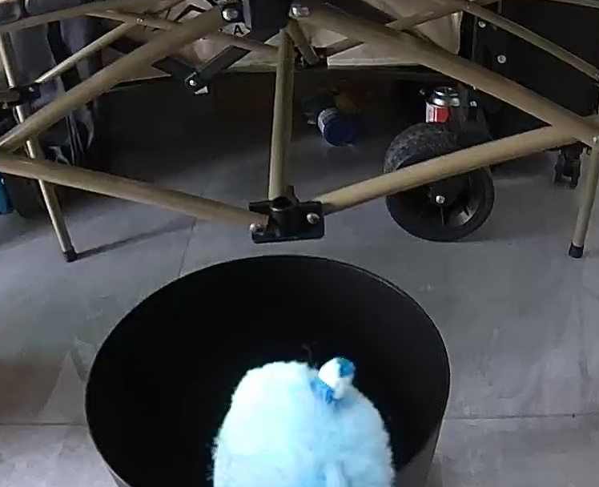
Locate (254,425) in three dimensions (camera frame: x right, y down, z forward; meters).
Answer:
(-0.009, 0.036, 0.113)

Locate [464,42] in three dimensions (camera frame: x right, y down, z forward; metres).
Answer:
(0.234, -0.302, 0.815)

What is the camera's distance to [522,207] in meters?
1.02

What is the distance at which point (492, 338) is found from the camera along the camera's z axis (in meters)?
0.75

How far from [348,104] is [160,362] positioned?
100.6 centimetres

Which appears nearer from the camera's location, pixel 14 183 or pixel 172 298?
pixel 172 298

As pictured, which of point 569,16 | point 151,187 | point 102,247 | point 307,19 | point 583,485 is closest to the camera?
point 307,19

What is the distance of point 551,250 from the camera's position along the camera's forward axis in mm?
908

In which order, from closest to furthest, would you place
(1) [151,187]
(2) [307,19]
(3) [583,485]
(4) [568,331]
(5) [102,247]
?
(2) [307,19], (1) [151,187], (3) [583,485], (4) [568,331], (5) [102,247]

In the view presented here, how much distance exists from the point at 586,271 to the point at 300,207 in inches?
25.38

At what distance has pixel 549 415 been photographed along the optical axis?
0.64 meters

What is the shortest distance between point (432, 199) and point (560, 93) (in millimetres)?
311

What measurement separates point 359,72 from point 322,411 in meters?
0.81

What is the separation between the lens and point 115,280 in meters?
0.90

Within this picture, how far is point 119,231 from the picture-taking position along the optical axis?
1.02m

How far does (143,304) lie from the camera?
1.308 ft

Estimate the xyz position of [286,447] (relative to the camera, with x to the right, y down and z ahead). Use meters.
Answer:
(-0.002, 0.038, 0.108)

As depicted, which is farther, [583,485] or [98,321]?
[98,321]

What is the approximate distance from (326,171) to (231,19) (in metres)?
0.82

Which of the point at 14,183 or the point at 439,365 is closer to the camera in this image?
the point at 439,365

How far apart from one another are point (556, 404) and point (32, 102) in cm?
84.9

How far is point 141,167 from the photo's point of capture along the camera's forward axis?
4.040 ft

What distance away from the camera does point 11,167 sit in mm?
380
